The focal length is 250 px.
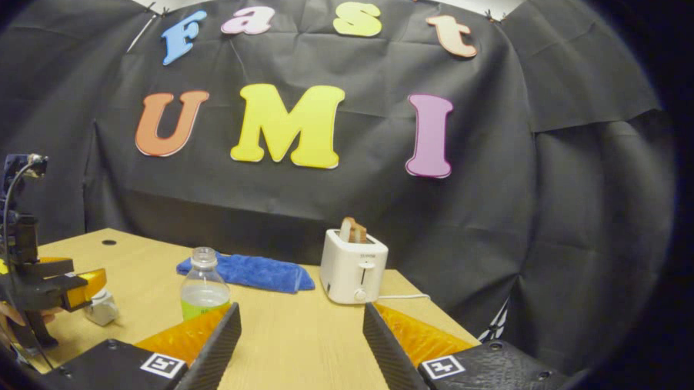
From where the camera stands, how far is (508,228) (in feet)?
2.309

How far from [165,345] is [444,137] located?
819 mm

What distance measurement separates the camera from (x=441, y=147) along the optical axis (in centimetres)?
72.8

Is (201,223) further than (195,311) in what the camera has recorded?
Yes

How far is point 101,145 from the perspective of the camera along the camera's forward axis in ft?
2.363

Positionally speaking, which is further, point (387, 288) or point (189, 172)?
point (189, 172)

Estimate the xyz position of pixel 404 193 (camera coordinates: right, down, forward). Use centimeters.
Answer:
(17.8, -0.6, 75.4)

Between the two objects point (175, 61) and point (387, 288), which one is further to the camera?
point (175, 61)

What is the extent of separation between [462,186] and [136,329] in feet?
2.991

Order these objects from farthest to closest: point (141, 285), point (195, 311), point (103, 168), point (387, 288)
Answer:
1. point (103, 168)
2. point (387, 288)
3. point (141, 285)
4. point (195, 311)

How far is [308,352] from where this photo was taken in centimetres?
32.8

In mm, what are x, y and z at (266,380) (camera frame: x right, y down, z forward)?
(-96, 291, 234)

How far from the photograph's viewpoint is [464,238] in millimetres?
732

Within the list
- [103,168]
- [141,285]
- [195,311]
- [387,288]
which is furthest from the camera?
[103,168]

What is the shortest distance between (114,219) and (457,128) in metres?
1.466

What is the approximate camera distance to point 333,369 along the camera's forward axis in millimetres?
289

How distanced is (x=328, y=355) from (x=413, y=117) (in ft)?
2.477

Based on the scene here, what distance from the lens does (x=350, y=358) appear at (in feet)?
1.060

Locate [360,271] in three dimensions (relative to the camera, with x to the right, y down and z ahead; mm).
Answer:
(34, 191, 522)

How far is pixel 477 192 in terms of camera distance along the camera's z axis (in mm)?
726

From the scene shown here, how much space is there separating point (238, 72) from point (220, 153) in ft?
1.232

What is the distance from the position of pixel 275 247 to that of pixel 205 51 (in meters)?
0.991

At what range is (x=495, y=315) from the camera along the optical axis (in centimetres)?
70.3
